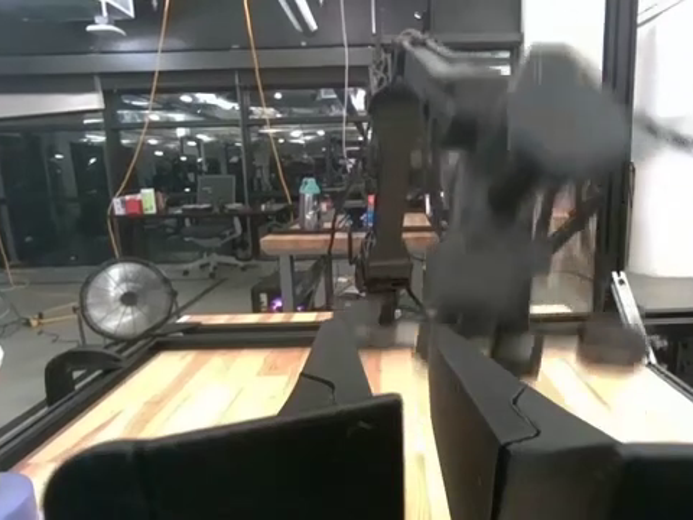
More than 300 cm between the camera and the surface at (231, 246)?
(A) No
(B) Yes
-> B
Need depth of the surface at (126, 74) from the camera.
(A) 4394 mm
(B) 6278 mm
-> A
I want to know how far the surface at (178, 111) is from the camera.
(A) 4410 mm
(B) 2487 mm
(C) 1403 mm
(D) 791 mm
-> A
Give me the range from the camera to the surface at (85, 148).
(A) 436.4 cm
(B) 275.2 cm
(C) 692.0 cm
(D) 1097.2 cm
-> A
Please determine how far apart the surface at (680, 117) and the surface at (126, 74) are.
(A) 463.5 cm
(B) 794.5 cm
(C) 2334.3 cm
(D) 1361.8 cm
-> A
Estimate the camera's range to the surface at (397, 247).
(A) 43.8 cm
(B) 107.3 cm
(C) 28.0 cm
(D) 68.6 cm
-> D
